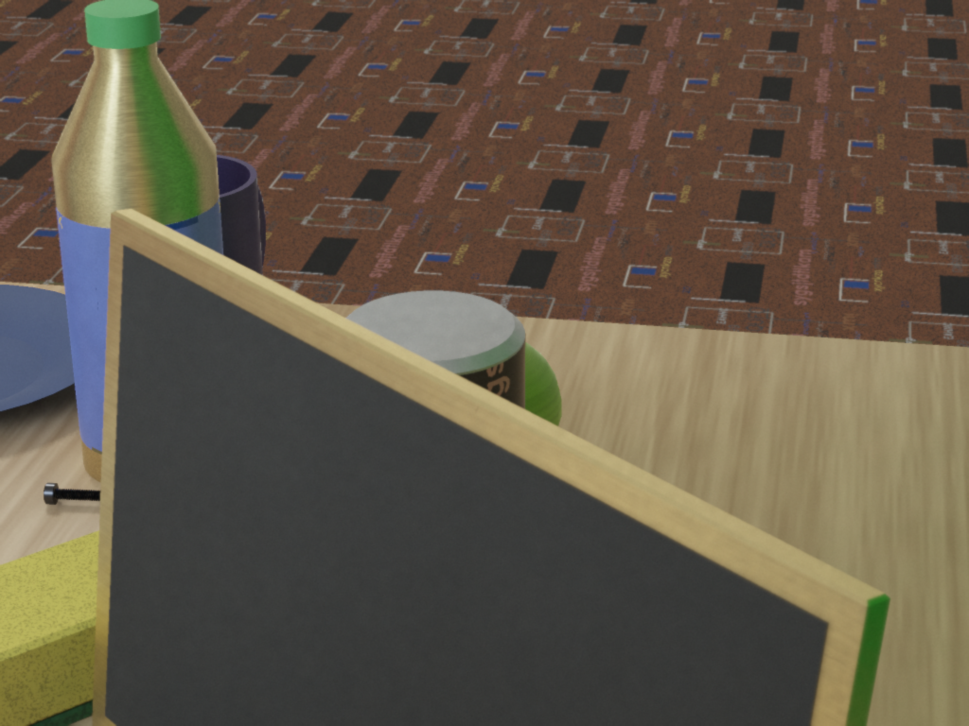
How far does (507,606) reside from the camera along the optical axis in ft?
1.72

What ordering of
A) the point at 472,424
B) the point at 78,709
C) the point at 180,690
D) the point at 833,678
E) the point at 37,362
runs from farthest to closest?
the point at 37,362
the point at 78,709
the point at 180,690
the point at 472,424
the point at 833,678

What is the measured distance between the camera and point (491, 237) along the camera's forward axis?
11.641 ft

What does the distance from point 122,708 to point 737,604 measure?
0.984 ft

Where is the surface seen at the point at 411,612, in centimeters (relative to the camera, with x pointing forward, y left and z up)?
(55.7, 2.0, -6.9)

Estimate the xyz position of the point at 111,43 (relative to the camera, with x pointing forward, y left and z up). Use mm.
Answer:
(822, 152, 130)

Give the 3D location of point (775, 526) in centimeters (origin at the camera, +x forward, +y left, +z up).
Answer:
(85.8, -12.3, -6.9)

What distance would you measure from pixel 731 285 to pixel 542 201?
494 millimetres

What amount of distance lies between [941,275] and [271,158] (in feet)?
4.34

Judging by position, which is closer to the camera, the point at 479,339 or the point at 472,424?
the point at 472,424

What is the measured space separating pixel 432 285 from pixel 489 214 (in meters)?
0.34

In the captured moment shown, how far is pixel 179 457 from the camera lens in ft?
2.09

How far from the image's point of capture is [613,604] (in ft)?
1.62

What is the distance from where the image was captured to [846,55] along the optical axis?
177.86 inches

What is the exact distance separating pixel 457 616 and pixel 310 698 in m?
0.08

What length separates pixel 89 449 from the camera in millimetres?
895

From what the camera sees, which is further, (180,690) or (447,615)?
(180,690)

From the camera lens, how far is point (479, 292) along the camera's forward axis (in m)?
3.33

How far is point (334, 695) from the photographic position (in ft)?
1.94

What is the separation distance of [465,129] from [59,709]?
3408mm

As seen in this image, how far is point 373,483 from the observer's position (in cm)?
56.1

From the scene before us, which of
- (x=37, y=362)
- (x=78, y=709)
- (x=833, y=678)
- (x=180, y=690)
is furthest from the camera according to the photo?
(x=37, y=362)
